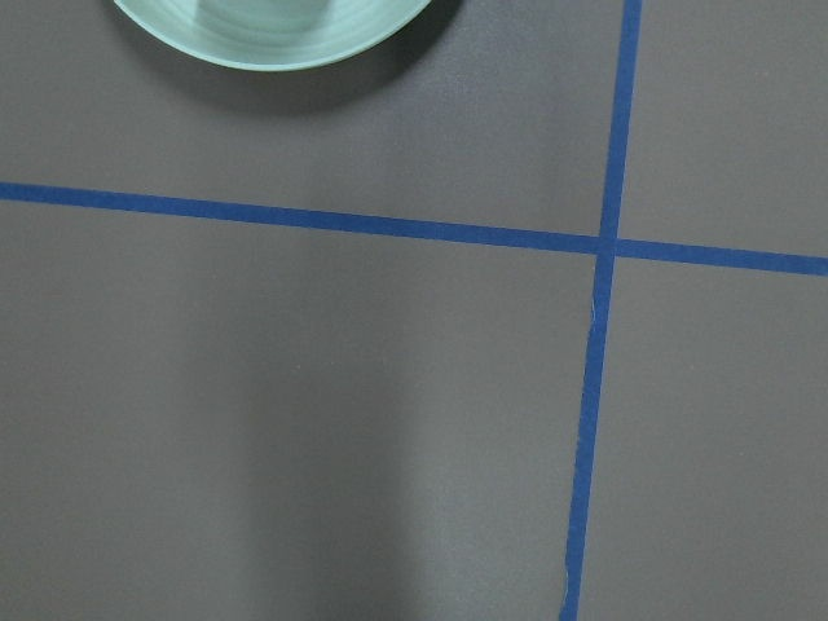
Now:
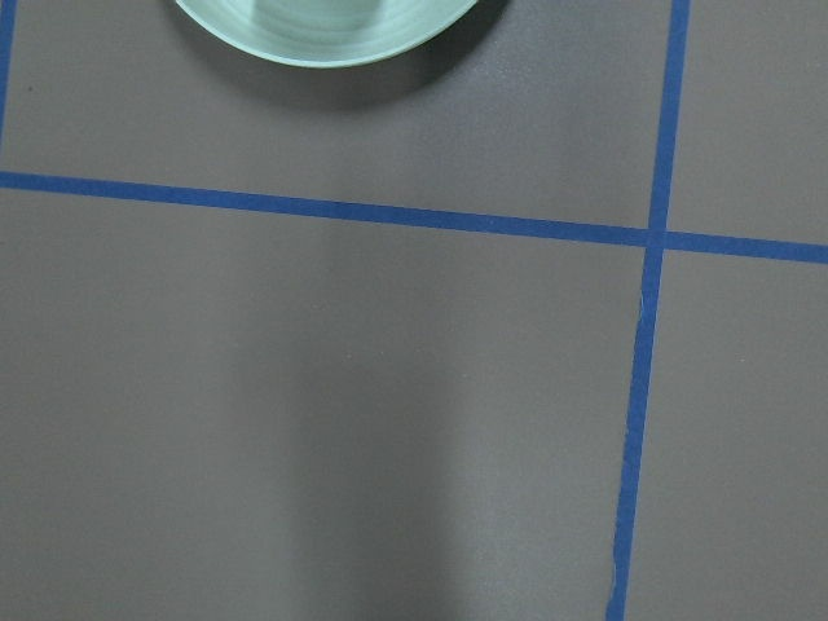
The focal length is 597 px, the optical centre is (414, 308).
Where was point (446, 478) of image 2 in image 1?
[400, 488]
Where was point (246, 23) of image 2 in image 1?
[189, 24]
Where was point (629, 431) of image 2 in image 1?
[581, 439]
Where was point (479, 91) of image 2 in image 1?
[430, 96]
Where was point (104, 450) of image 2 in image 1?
[45, 466]
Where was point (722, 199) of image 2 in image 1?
[672, 207]
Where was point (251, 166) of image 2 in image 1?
[197, 171]
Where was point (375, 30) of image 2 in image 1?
[324, 32]
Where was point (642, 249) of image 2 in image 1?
[593, 256]
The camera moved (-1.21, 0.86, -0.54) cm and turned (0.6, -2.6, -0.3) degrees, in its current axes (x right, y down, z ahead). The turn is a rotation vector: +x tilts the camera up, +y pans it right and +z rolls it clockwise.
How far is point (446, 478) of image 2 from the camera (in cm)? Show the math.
Same point in image 1: (400, 488)
Lens distortion: small
With the camera's turn undone = (400, 488) rotated by (-0.6, 2.6, 0.3) degrees = (426, 495)
Parallax in x = 426 - 446 = -20 px
Pixels from centre = 426 - 414 = 12 px
Depth = (focal length * move right - pixels from centre * move ahead) / parallax = (597 * (-1.21) - 12 * (-0.54)) / (-20) = (-722.37 - (-6.48)) / (-20) = -715.89 / (-20) = 35.8 cm
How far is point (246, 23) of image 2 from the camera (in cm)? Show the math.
Same point in image 1: (189, 24)
Lens distortion: small
With the camera's turn undone = (189, 24) rotated by (-0.6, 2.6, 0.3) degrees = (222, 35)
Parallax in x = 222 - 246 = -24 px
Pixels from centre = 222 - 414 = -192 px
Depth = (focal length * move right - pixels from centre * move ahead) / parallax = (597 * (-1.21) - (-192) * (-0.54)) / (-24) = (-722.37 - 103.68) / (-24) = -826.05 / (-24) = 34.4 cm
